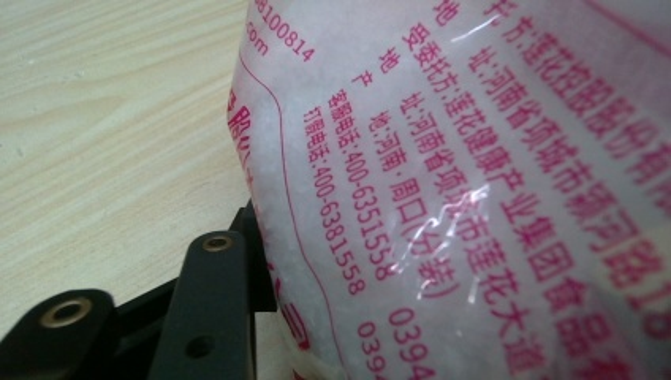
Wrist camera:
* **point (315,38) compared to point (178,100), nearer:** point (315,38)
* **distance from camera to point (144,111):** 14cm
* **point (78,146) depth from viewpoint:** 13cm
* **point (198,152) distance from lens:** 13cm
